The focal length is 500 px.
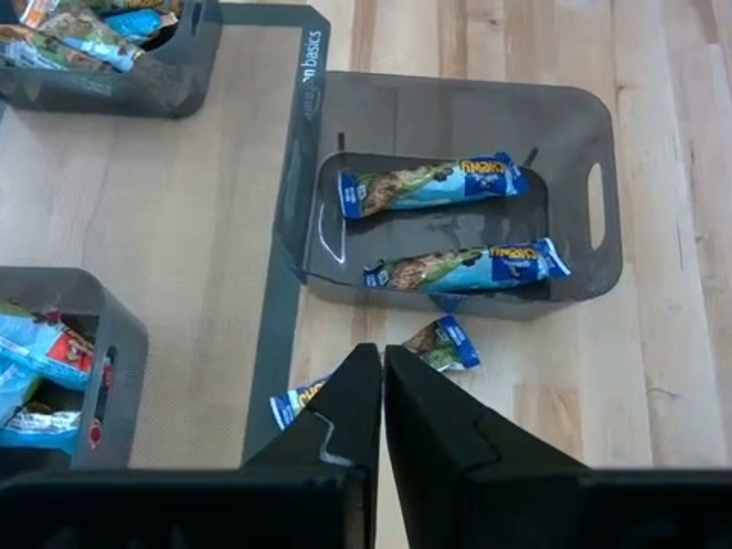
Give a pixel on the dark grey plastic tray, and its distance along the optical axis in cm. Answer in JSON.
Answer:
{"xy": [575, 130], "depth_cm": 33.4}

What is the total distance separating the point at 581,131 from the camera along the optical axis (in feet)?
1.08

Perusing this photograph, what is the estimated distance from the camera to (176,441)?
317 millimetres

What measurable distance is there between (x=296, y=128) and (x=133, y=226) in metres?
0.14

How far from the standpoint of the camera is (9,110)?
398mm

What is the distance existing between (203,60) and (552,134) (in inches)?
10.81

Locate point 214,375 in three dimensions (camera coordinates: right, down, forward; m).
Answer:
(-0.104, 0.069, 0.332)

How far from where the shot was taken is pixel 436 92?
347 millimetres

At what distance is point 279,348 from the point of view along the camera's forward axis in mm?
339

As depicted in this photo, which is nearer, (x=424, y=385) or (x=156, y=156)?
(x=424, y=385)

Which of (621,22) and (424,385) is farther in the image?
(621,22)

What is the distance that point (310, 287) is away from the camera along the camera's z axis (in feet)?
1.10

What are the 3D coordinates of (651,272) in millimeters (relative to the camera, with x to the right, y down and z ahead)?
(203, -2, 363)

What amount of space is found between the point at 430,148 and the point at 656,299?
0.19m

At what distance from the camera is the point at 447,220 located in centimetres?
36.8

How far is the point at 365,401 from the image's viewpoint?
0.08 m

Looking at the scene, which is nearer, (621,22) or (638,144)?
(638,144)

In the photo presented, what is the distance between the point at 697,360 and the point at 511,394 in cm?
12.8
